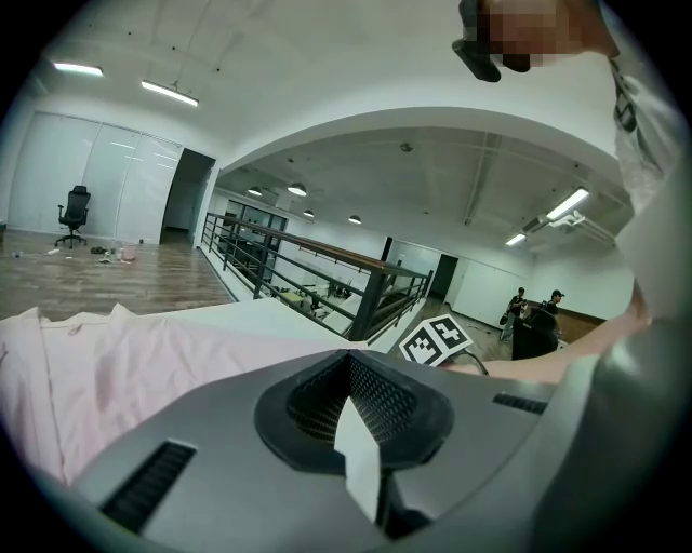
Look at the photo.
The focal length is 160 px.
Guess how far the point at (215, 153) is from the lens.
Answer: About 2.96 metres
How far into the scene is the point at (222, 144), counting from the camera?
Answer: About 2.89 metres
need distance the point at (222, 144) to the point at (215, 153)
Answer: About 0.30 metres
